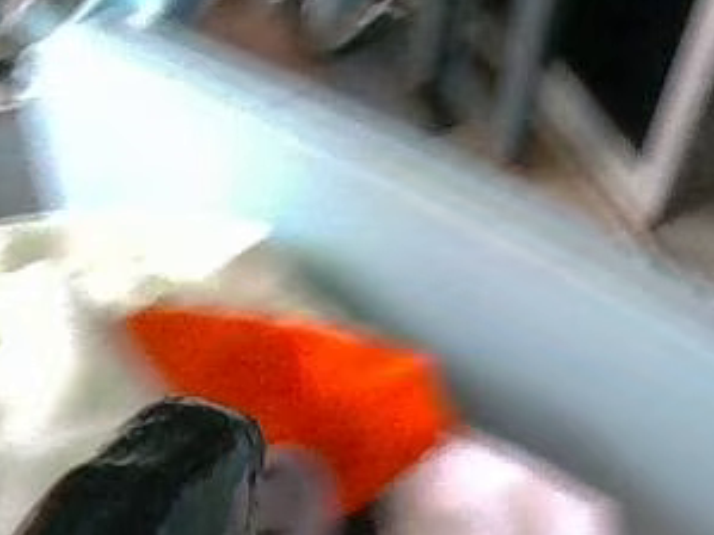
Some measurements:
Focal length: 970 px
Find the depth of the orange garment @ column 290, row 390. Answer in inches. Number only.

11.8

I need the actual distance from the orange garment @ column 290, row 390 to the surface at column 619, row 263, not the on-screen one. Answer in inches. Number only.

4.3

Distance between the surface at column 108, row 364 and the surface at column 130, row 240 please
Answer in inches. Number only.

3.9

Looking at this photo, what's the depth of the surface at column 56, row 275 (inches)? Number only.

11.4

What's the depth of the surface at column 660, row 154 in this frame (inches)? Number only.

45.8

